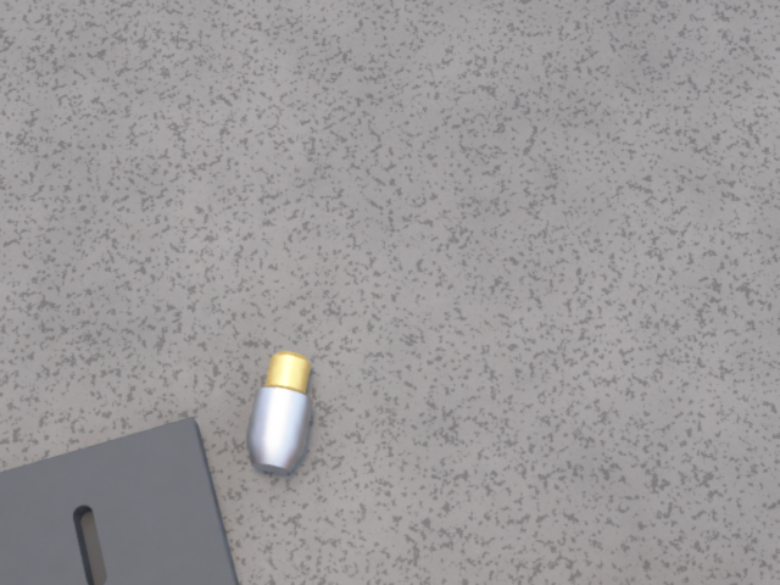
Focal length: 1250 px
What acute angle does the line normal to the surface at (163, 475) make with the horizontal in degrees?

90°.

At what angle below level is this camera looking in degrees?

70°.

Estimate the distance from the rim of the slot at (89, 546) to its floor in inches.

0.4 inches.

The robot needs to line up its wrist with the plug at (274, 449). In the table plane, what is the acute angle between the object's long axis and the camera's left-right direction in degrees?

81°.

